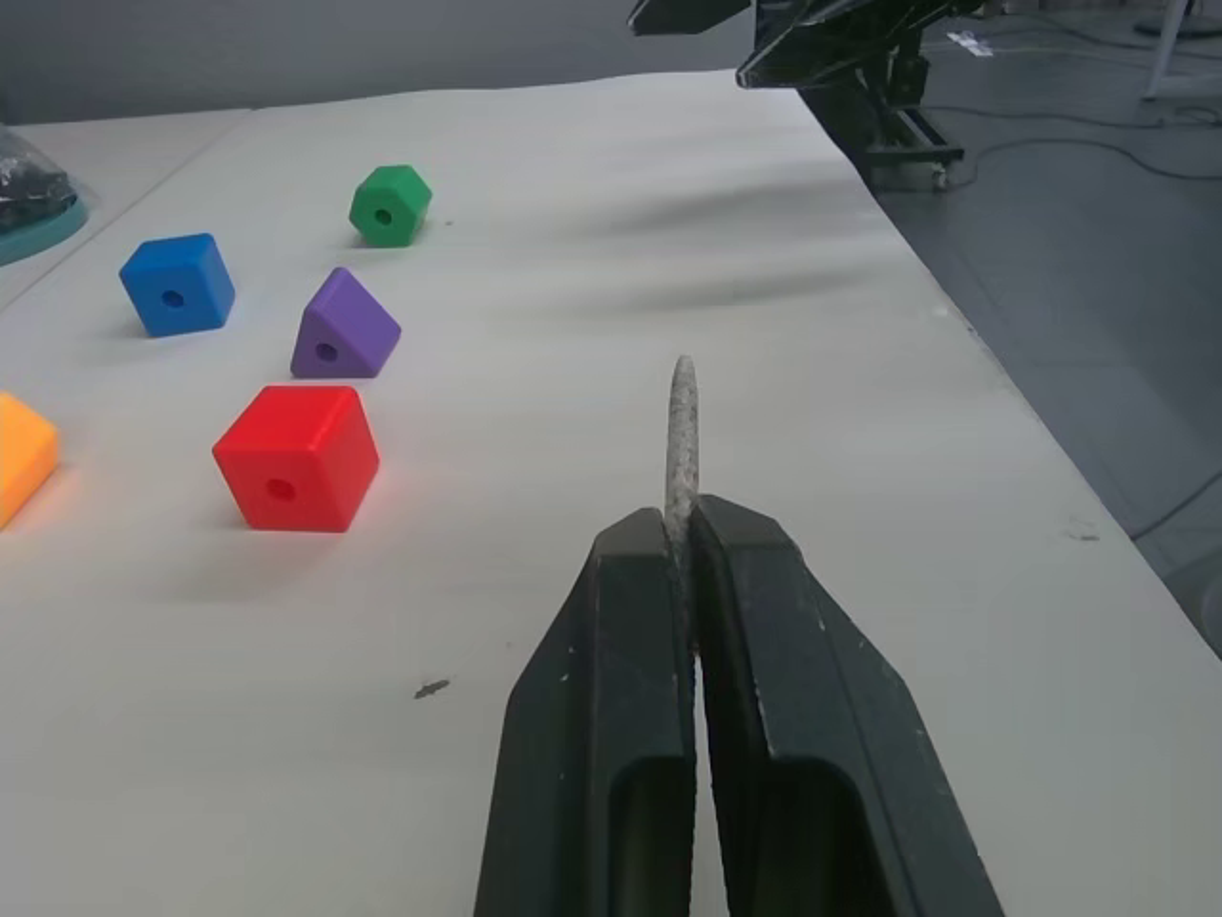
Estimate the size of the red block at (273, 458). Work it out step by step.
Actual span ≈ 4.2 cm
Endpoints: (216, 458), (379, 458)
Span in pixels = 379 − 216 = 163 px
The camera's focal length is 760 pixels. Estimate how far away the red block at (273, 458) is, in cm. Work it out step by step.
Depth = focal length × actual span ÷ span in pixels = 760 × 4.2 ÷ 163 = 19.6 cm
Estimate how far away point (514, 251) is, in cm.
33.3
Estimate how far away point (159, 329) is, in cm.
29.3
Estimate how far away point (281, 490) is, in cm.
19.7
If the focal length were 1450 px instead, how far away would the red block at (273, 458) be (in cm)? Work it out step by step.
Depth = focal length × actual span ÷ span in pixels = 1450 × 4.2 ÷ 163 = 37.4 cm
